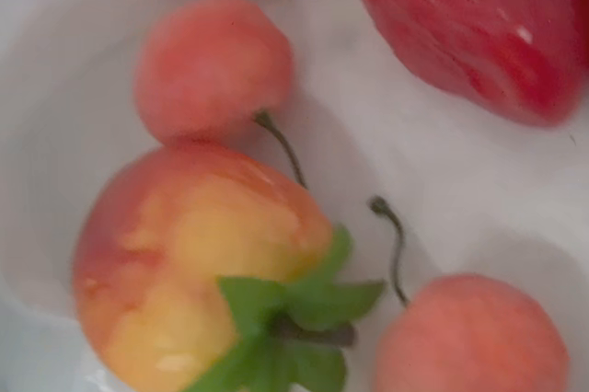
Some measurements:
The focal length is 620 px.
How much is the width of the small peach-coloured fruit seen at (216, 56)? Reply in plain English.
Answer: roughly 4.4 centimetres
